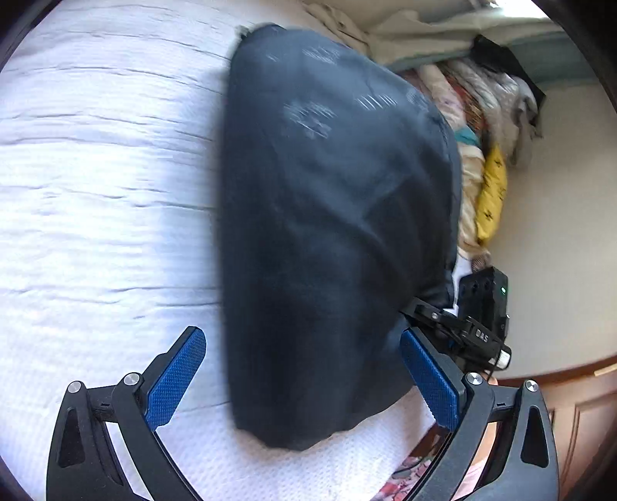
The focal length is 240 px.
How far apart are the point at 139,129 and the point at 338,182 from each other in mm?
173

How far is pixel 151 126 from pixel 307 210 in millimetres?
163

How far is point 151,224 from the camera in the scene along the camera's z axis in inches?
5.71

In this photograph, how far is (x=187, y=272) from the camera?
15.5 cm

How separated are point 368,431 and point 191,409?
7.85 inches

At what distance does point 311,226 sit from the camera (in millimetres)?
122

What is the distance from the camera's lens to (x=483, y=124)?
1.600 ft

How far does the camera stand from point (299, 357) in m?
0.122

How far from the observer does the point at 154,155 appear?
0.152m

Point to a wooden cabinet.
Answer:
(579,416)

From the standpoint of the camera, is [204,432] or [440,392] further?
[204,432]

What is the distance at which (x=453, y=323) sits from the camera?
180 mm

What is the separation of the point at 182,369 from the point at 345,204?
4.54 inches

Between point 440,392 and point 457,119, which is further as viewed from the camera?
point 457,119

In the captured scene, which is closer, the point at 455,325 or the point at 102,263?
the point at 102,263

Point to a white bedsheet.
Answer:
(96, 192)

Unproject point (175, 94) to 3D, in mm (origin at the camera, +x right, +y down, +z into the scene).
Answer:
(-124, -165, 166)

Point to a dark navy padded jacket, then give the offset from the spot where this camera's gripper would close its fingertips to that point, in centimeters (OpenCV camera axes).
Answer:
(331, 239), offset (1.6, -4.6, -0.5)

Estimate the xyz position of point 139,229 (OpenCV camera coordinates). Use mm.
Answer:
(-115, -22, 139)

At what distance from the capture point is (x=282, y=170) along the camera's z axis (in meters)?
0.118
